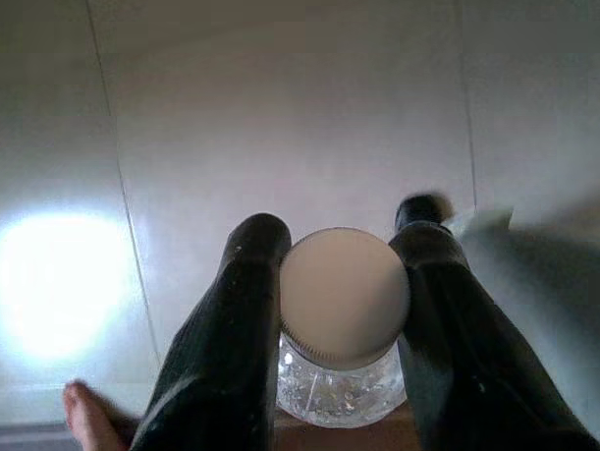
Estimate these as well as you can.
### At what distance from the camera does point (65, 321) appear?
30.3 inches

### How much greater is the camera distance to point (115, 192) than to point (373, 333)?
24.9 inches

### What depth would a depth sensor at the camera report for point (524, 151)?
22.9 inches

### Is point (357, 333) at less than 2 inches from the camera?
no

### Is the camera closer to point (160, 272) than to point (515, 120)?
no

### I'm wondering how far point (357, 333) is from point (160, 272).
27.2 inches

